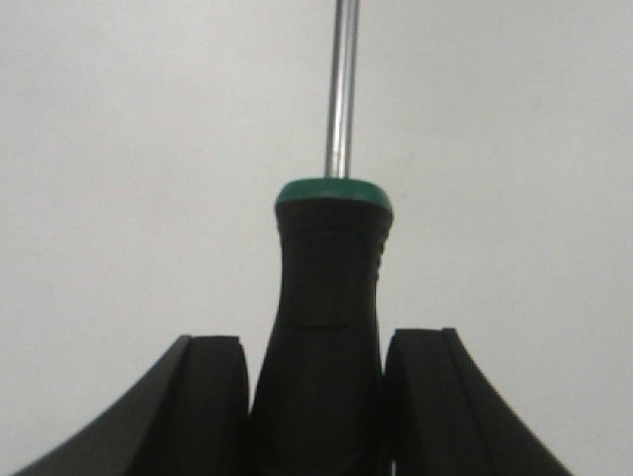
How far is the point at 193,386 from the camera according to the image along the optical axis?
0.296 ft

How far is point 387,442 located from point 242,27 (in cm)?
24.5

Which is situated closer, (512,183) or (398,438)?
(398,438)

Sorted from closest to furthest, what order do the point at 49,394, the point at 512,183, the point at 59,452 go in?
the point at 59,452, the point at 49,394, the point at 512,183

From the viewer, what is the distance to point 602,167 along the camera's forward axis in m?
0.301

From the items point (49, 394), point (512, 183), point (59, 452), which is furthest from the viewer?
point (512, 183)

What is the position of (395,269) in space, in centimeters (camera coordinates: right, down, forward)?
(3.9, 1.6, 28.5)

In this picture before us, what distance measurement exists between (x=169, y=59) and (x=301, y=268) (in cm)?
22.1

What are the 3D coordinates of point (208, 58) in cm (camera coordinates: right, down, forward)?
(-5.5, -9.2, 29.1)

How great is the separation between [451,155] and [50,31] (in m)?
0.216

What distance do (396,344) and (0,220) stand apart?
253 mm

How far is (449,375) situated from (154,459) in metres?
0.044

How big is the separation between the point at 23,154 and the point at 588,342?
301 millimetres

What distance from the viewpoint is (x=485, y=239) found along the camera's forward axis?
299 mm

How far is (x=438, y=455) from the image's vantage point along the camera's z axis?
7.3cm

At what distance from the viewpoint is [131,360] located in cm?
27.4

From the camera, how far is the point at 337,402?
0.309 ft

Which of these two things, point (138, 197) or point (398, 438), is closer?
point (398, 438)

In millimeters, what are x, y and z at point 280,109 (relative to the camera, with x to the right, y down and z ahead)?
(-18, -65, 286)

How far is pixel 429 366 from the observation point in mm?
91

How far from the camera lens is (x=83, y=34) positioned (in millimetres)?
291

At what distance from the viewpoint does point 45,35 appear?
291mm

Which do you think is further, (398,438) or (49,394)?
(49,394)
